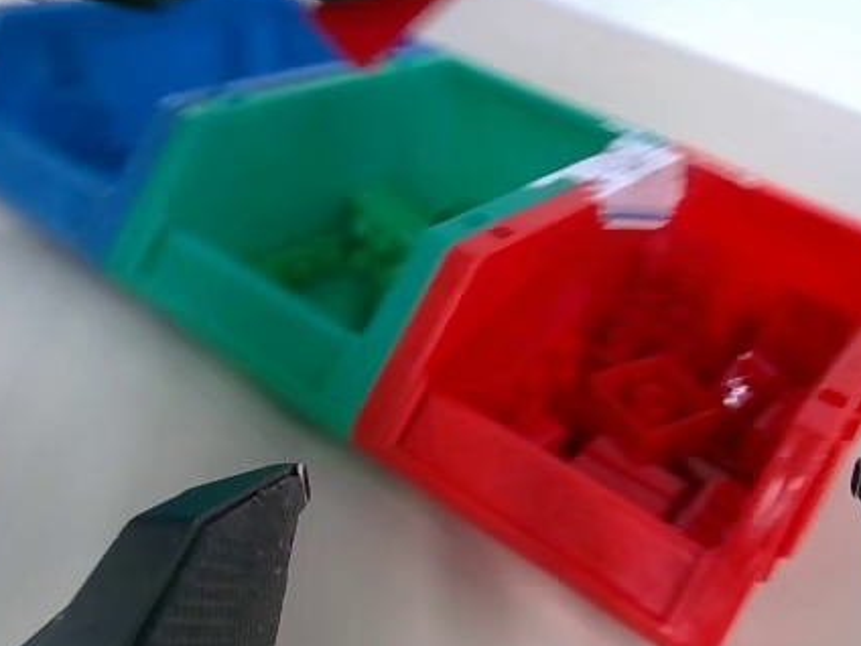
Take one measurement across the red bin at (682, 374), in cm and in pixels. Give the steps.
True size ≈ 12.1 cm
Edges: (470, 240), (835, 472)
Size in the image = √((835 − 470)² + (472 − 240)²) = 432 px
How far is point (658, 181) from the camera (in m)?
0.308
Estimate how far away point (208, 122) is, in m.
0.269
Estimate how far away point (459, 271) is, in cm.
23.3
